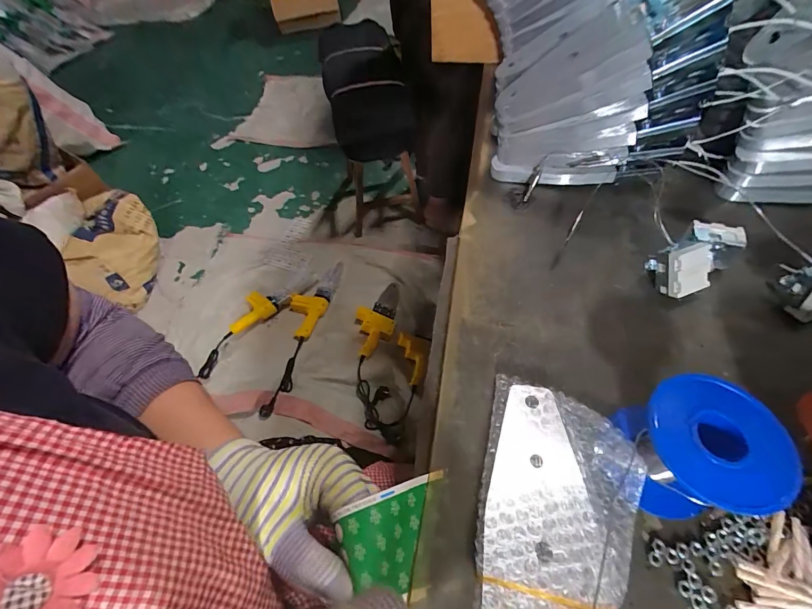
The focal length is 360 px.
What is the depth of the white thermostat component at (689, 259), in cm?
28.5
